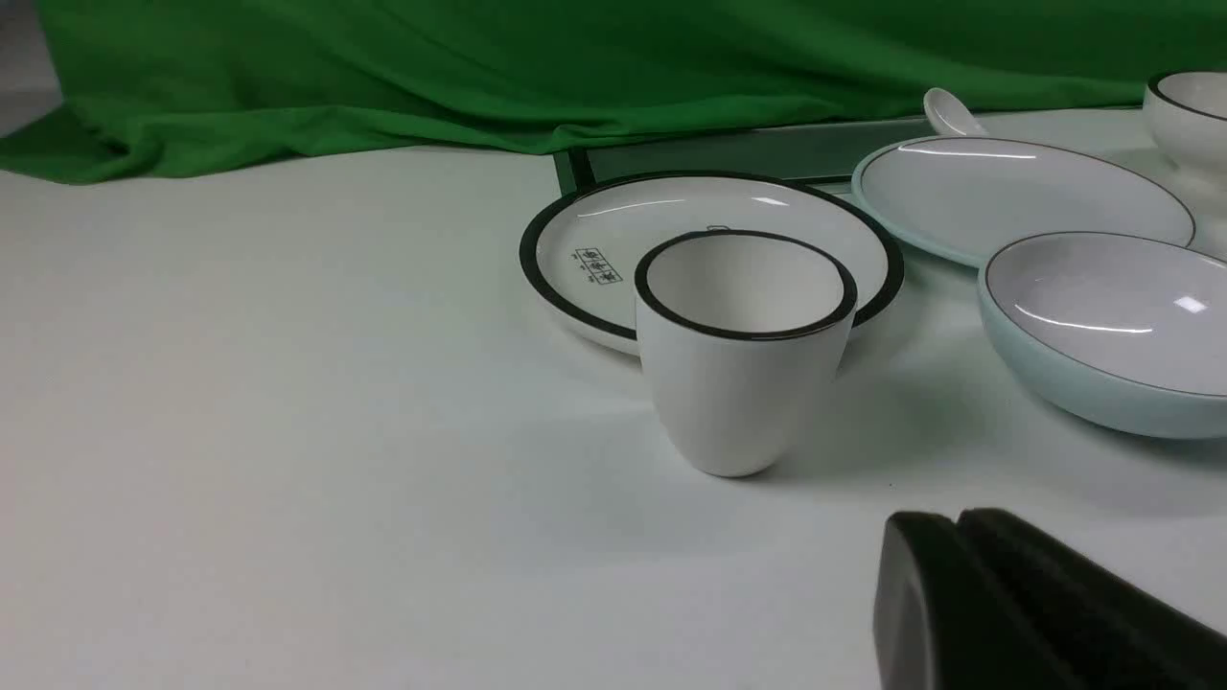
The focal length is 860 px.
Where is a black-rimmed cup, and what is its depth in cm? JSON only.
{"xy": [743, 293], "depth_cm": 33.5}
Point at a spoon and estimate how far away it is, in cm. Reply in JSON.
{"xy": [947, 113], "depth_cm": 58.8}
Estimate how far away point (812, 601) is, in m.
0.280
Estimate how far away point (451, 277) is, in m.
0.450
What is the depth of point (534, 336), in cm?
40.5
